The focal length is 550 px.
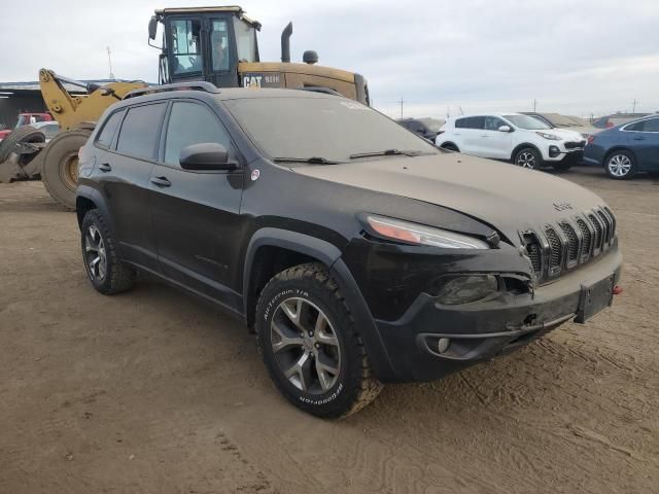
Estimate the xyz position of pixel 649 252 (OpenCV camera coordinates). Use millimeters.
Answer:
(3593, 64, 6234)

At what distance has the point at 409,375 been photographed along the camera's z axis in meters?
2.55

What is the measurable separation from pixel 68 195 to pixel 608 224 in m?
8.96

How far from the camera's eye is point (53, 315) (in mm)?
4520

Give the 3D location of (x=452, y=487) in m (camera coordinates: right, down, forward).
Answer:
(0.53, 1.04, 2.40)

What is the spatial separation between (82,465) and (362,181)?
6.34 ft

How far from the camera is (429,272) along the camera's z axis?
7.85ft

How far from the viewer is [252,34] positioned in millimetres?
10680

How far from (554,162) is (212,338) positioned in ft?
39.7

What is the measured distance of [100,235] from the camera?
4.82m

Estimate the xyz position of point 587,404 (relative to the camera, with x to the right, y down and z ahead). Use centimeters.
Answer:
(140, 86, 301)

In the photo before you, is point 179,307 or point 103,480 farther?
point 179,307

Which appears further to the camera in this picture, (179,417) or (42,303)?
(42,303)

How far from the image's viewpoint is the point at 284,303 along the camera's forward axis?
294 centimetres

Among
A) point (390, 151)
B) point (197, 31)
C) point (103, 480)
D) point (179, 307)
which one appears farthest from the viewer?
point (197, 31)

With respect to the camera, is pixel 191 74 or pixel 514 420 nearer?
pixel 514 420

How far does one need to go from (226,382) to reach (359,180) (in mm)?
1487

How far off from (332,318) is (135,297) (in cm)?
285

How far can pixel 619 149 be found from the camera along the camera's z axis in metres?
13.2

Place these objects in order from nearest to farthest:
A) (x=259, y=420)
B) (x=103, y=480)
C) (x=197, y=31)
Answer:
(x=103, y=480)
(x=259, y=420)
(x=197, y=31)

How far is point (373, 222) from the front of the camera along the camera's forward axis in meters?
2.55

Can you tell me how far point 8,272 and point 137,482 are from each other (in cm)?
425

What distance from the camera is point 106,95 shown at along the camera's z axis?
32.8 feet
